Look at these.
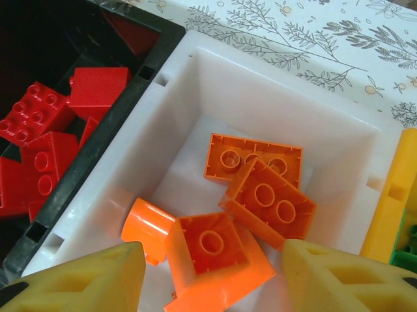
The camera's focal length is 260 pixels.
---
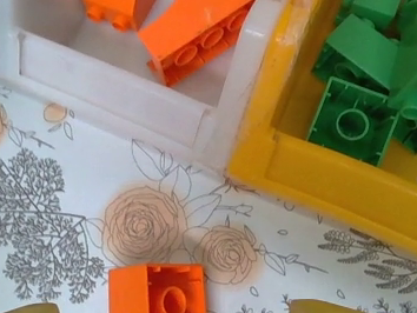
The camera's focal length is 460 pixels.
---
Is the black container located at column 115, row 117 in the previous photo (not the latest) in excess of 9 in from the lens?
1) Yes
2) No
2

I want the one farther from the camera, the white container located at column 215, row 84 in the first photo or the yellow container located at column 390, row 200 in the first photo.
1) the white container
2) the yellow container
1

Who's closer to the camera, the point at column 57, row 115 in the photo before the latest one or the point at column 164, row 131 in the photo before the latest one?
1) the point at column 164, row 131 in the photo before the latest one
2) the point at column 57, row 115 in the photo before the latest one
1

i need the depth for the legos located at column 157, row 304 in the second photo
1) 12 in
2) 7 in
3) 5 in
2

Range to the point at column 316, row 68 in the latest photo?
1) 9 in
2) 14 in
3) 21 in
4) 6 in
1

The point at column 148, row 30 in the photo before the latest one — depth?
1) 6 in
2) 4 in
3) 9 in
1

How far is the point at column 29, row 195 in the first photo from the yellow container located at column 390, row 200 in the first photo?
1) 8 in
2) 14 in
1

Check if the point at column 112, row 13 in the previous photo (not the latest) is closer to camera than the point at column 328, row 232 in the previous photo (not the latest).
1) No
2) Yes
1

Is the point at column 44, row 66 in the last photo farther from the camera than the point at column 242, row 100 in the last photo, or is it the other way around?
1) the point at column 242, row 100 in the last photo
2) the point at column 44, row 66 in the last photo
2

